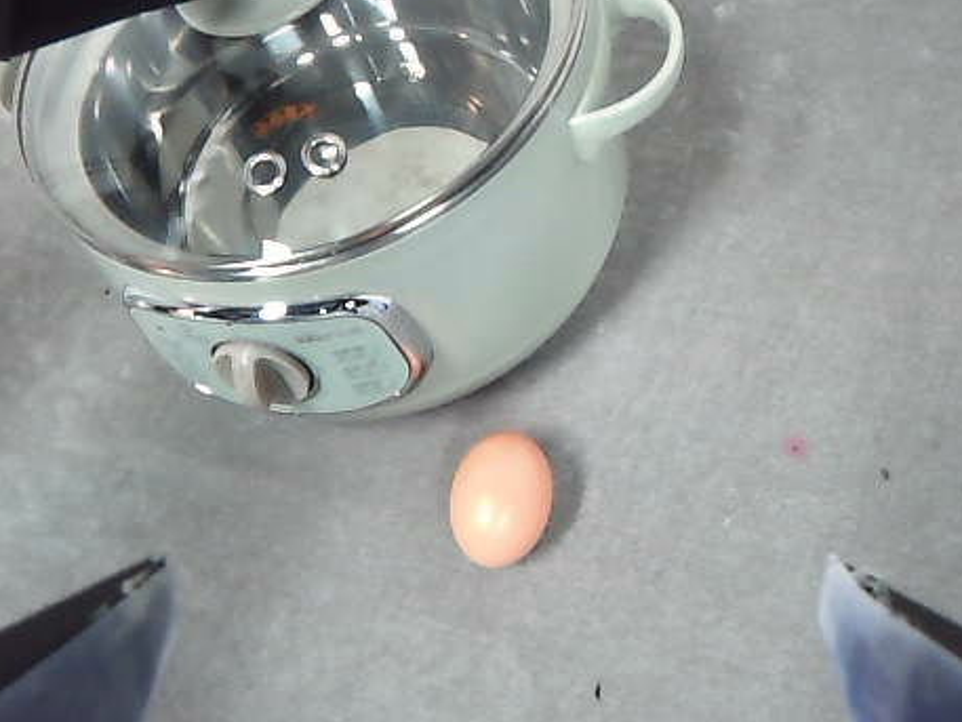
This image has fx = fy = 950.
Is the egg less than 14 cm from the gripper's fingertips? Return JSON.
Answer: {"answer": false}
Is the pot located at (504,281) less than 20 cm from the gripper's fingertips? Return JSON.
Answer: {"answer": false}
